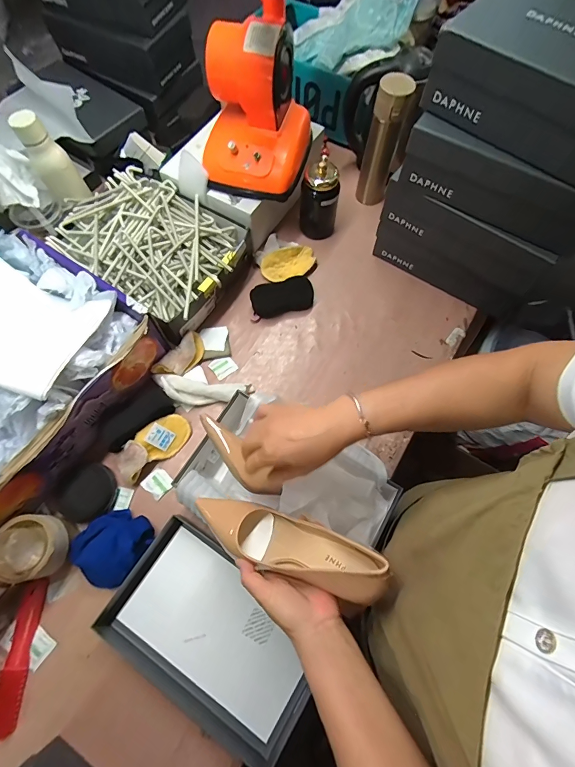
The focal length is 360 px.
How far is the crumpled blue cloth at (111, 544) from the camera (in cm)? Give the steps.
Opposite edges: (84, 576), (144, 516)
Real size ≈ 13.3 cm
Apparent size = √((144 − 84)² + (576 − 516)²) = 85 px
Distance = focal length × real size / apparent size = 360 × 13.3 / 85 = 56.3 cm
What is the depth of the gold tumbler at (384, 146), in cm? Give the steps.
Opposite edges: (401, 72), (364, 205)
Real size ≈ 28.9 cm
Apparent size = √((401 − 364)² + (205 − 72)²) = 138 px
Distance = focal length × real size / apparent size = 360 × 28.9 / 138 = 75.4 cm
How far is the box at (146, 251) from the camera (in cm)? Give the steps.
Opposite edges: (75, 205), (215, 307)
Real size ≈ 34.3 cm
Apparent size = √((215 − 75)² + (307 − 205)²) = 173 px
Distance = focal length × real size / apparent size = 360 × 34.3 / 173 = 71.4 cm
